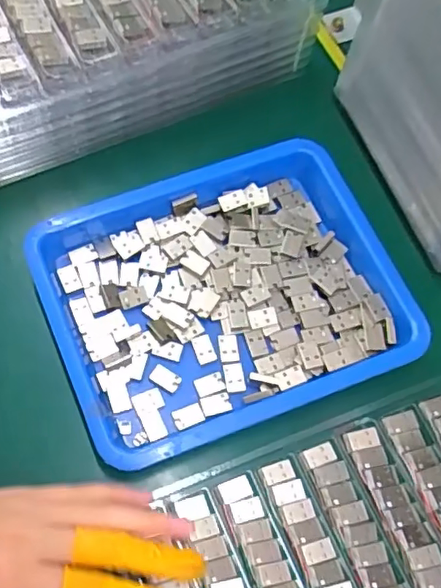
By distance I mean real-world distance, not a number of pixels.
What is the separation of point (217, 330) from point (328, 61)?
248mm

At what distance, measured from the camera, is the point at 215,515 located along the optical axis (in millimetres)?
310

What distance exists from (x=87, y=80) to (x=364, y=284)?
225mm

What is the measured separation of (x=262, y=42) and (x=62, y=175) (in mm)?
167

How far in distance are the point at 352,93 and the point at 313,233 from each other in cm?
12.1

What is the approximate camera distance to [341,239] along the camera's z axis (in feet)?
1.300

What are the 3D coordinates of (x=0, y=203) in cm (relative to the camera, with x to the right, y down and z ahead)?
(-16.2, -6.5, 40.6)

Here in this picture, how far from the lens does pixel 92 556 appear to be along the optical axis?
251 millimetres

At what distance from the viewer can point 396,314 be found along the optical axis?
1.212 ft

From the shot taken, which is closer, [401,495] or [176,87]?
[401,495]

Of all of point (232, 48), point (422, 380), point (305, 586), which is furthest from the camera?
point (232, 48)

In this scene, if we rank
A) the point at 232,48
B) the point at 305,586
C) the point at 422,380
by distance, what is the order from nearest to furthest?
the point at 305,586, the point at 422,380, the point at 232,48

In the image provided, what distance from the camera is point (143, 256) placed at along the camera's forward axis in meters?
0.377

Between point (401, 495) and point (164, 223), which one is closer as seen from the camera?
point (401, 495)

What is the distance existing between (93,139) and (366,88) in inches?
7.80

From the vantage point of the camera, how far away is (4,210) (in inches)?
15.96

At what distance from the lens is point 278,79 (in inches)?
18.12

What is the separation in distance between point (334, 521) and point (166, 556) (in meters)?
0.108

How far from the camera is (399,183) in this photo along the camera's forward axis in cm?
42.5

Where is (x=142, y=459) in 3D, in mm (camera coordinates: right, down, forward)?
(-45, 94, 302)

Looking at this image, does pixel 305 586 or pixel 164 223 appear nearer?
pixel 305 586

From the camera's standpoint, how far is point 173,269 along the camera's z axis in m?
0.376

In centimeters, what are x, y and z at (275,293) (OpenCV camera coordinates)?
(3.5, 0.2, 37.6)
